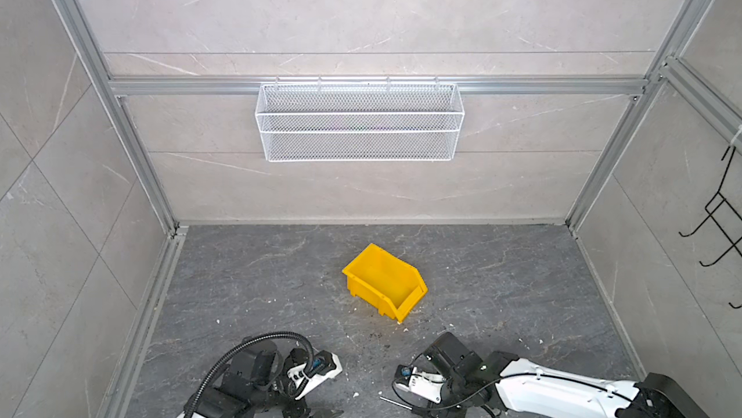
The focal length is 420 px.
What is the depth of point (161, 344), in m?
0.99
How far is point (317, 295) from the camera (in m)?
1.08
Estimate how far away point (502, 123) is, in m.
1.03
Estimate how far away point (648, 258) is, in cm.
97.3
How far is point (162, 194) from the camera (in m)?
1.18
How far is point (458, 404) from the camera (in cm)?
74.6
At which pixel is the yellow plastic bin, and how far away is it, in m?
(377, 277), 1.093 m
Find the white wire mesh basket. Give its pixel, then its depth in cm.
(284, 111), 94.2 cm
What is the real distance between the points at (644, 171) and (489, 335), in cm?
52.5
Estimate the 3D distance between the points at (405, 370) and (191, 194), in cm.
79.3
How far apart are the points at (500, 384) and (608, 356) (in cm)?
52.2
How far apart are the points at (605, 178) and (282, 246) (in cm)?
88.6
